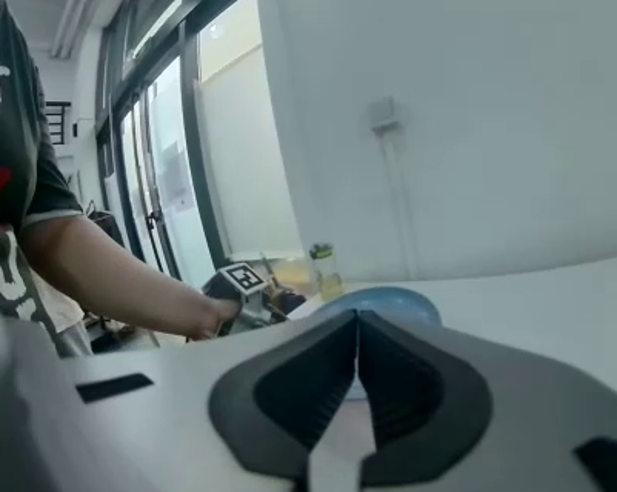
<question>Farther one, the point at (219, 165) or the point at (397, 249)?</question>
<answer>The point at (219, 165), I'd say.</answer>
<question>The point at (231, 240): less than 400 centimetres from camera? Answer yes or no.</question>
<answer>Yes.</answer>
<question>Depth estimate for the point at (451, 69), please.</question>
<answer>Approximately 41.2 centimetres.</answer>
<question>I need to know which is nearer the camera, the point at (228, 19) or the point at (174, 252).</question>
<answer>The point at (228, 19), by the look of it.</answer>
<question>distance from camera to the point at (236, 274)?</question>
<answer>I'd estimate 40.8 centimetres.</answer>
